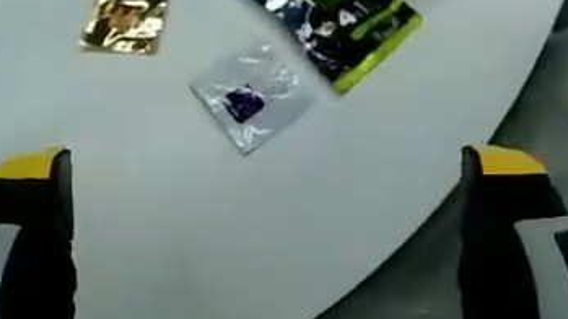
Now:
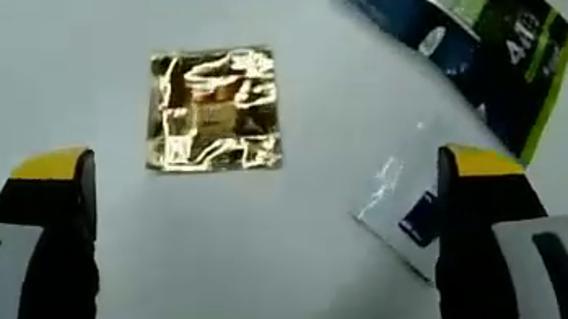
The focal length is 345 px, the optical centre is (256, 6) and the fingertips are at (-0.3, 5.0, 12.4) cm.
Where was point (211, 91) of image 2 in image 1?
[126, 10]
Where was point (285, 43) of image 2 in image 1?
out of view
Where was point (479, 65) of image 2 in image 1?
[311, 22]
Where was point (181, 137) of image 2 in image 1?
[103, 32]
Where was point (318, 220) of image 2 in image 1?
[169, 87]
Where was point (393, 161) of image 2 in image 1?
[226, 63]
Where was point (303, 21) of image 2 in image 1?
out of view
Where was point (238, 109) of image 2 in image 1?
[138, 22]
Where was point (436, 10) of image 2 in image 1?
out of view
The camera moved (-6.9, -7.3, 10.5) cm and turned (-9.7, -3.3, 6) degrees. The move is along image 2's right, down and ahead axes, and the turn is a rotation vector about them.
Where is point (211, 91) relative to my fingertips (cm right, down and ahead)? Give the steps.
Same point in image 1: (126, 10)
Lens distortion: small
Corrected for the turn = (126, 10) rotated by (9.7, 3.3, -6) degrees = (145, -36)
Parallax in y = -36 - 91 = -127 px
Pixels from centre = -36 - 6 = -42 px
Depth = (focal length * move down - pixels from centre * move ahead) / parallax = (345 * (-7.3) - (-42) * 10.5) / (-127) = (-2518.5 - (-441)) / (-127) = -2077.5 / (-127) = 16.4 cm
Right of the camera: about -2.2 cm
Down from the camera: about 4.2 cm
Offset = (right, down, depth) - fingertips = (-2.2, 4.2, 16.4) - (-0.3, 5.0, 12.4) = (-1.9, -0.8, 4.0) cm
If I closed now, would that point be between the fingertips? no
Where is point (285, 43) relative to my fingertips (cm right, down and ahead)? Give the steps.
Same point in image 1: out of view, so can't triangulate
Depth: about 18.1 cm
Right of the camera = (x - centre x) * depth / focal length = (285 - 256) * 18.1 / 345 = 1.5 cm
Down from the camera = (y - centre y) * depth / focal length = (43 - 6) * 18.1 / 345 = 1.9 cm
Offset = (right, down, depth) - fingertips = (1.5, 1.9, 18.1) - (-0.3, 5.0, 12.4) = (1.8, -3.1, 5.7) cm
If I closed now, would that point be between the fingertips? no
